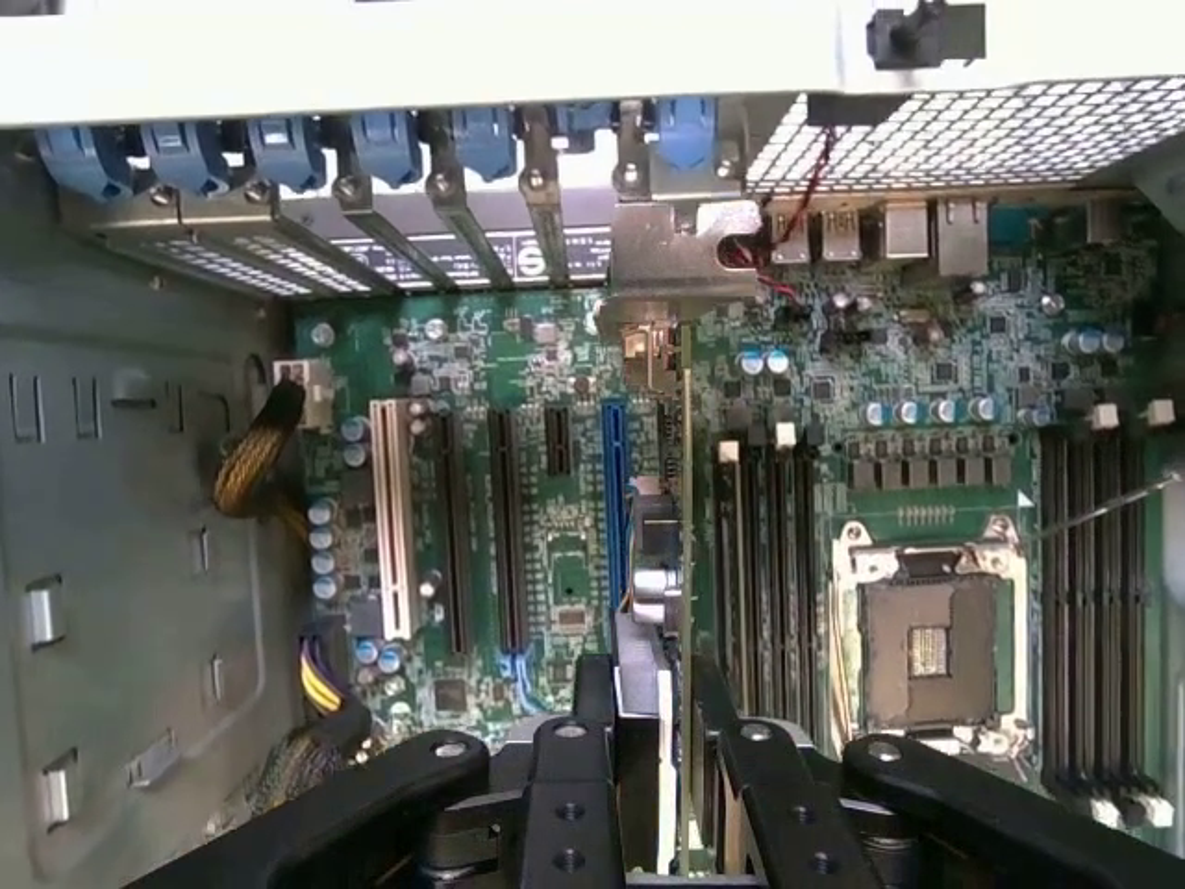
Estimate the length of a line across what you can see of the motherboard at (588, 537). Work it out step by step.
True size ≈ 29.1 cm
Edge pixels: (311, 555), (1093, 506)
Apparent size = √((1093 - 311)² + (555 - 506)²) = 784 px
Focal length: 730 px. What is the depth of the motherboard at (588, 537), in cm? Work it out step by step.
Depth = focal length · true size / apparent size = 730 · 29.1 / 784 = 27.1 cm
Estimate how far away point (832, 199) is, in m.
0.232
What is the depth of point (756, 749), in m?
0.101
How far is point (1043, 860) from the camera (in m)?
0.078
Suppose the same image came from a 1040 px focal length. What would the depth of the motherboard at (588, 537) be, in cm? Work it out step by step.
Depth = focal length · true size / apparent size = 1040 · 29.1 / 784 = 38.6 cm
